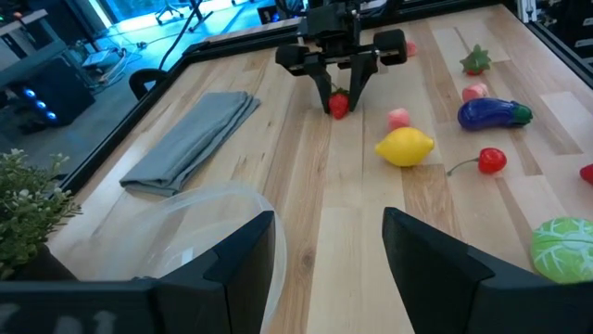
The gripper's remaining advance to be level with the container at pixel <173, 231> is 22 centimetres.
The red strawberry at pixel <338, 98> is located 36 centimetres from the end effector's fingertips.
Compared with the fingertips, the small green cabbage ball sits off to the side by 18 centimetres right.
